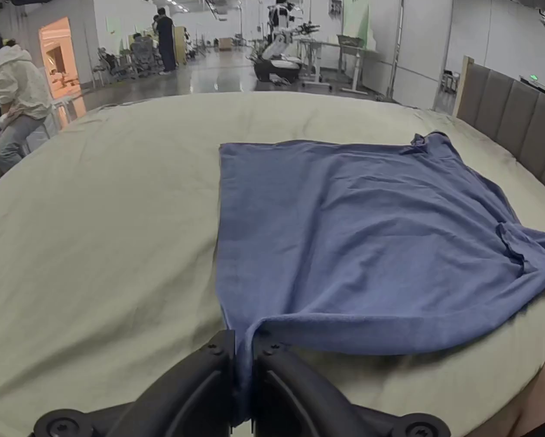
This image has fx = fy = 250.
Please report the distance between the lens and point column 248, row 176. Give it in mm. A rough figure will do.
419 mm
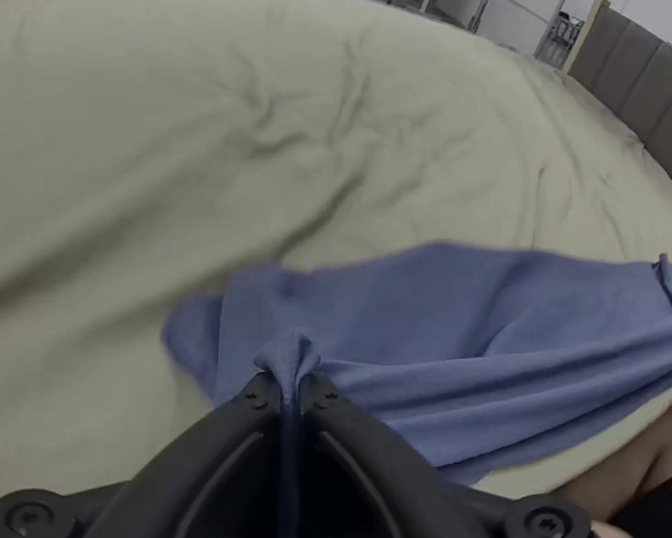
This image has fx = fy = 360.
Please report the distance between the lens and point column 495, row 16. Give it in mm. A rough figure will do.
2681 mm
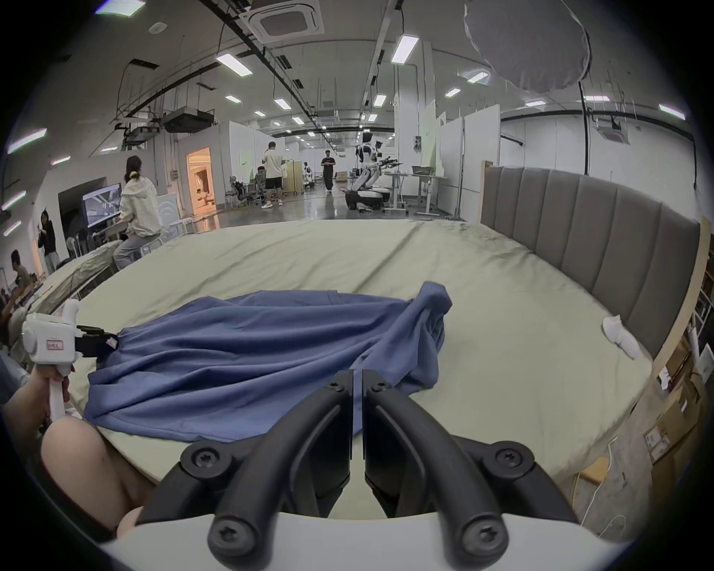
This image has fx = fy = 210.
Please report the distance between the lens and point column 319, row 118. Give it in mm. A rough figure will do.
6322 mm
